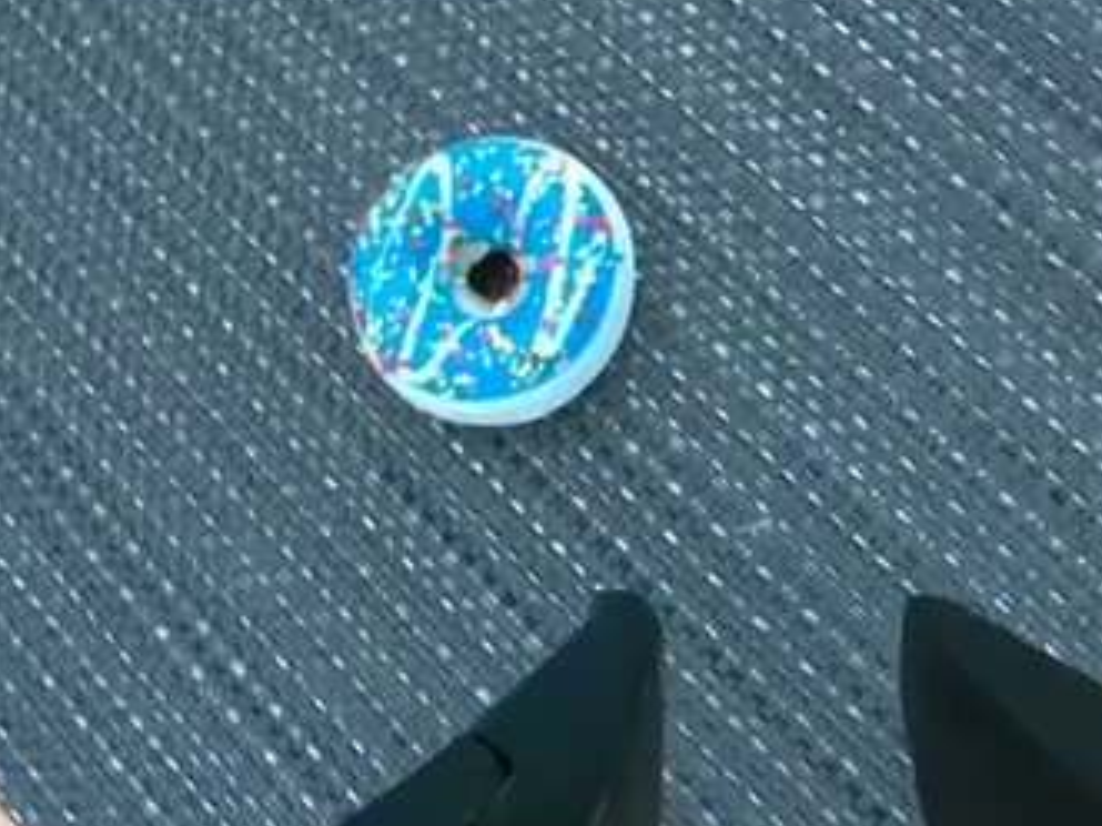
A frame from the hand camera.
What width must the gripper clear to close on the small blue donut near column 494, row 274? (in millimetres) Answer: 47 millimetres
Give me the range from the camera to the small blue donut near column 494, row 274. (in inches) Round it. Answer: 7 inches
